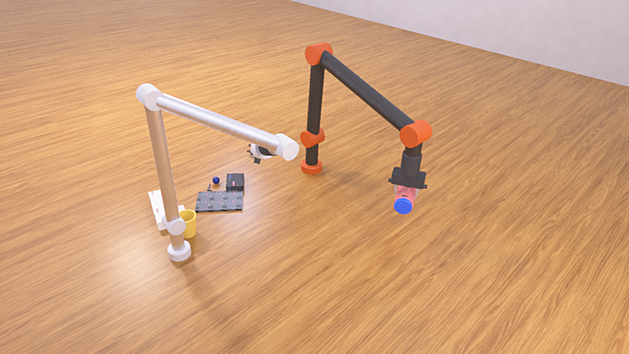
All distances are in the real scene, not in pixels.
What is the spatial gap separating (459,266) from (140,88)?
1.089m

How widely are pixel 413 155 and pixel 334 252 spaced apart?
411 millimetres

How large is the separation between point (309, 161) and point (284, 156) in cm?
69.1

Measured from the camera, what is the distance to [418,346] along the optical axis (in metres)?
1.096

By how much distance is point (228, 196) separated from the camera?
5.240 ft

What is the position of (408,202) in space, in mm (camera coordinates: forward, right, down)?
(1375, 315, 86)

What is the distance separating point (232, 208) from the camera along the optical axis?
1.534 metres

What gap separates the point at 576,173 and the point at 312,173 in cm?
118.4

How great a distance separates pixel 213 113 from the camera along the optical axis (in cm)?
104.7

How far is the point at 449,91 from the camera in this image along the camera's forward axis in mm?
2592

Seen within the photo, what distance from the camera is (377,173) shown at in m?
1.783

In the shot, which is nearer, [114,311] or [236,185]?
[114,311]

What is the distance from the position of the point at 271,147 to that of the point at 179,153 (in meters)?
0.949

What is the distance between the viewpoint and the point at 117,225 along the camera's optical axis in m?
1.449

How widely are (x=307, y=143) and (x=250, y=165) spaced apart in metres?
0.290

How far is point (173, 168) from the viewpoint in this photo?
1760mm

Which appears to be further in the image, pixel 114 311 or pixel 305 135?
pixel 305 135

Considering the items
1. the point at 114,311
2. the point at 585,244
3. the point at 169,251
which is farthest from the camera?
the point at 585,244

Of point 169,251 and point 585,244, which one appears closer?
point 169,251

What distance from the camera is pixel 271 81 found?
263.6 cm

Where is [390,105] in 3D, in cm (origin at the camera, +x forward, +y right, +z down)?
(133.2, 24.6, -23.3)

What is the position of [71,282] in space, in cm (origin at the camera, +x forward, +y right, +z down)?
(123.3, -72.8, 31.6)

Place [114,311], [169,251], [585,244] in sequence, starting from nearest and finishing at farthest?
[114,311], [169,251], [585,244]
